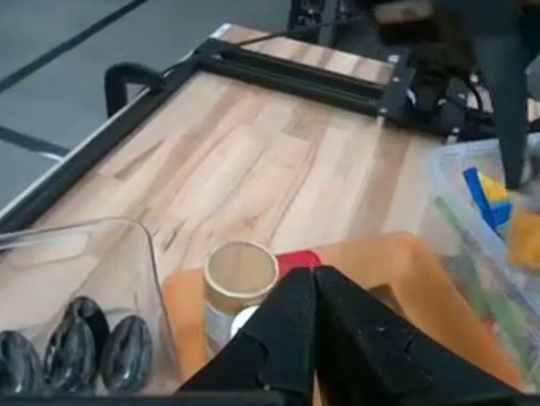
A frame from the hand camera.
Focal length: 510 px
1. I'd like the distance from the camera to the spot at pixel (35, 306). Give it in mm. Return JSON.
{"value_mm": 488}
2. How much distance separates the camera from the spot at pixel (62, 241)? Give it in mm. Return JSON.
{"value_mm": 547}
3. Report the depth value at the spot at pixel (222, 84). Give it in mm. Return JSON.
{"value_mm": 834}
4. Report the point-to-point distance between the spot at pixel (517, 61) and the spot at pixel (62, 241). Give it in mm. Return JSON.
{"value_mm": 484}
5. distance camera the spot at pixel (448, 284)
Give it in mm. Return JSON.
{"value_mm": 474}
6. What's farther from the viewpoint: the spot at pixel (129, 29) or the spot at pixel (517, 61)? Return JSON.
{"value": "spot at pixel (129, 29)"}
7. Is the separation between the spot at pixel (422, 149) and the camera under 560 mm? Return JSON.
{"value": false}
